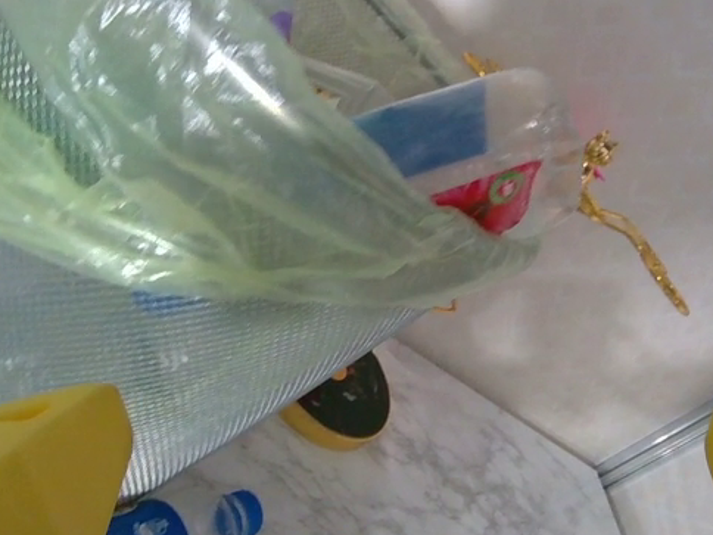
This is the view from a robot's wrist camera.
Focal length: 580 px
> Assuming grippers parked at each side edge of the image and the closer one picks things up, will the right gripper pick up the pale green bag seen at column 164, row 183?
no
> Which way should the camera pan to push the red label seen at column 491, row 201 out of the frame as quickly as possible: left or right?
left
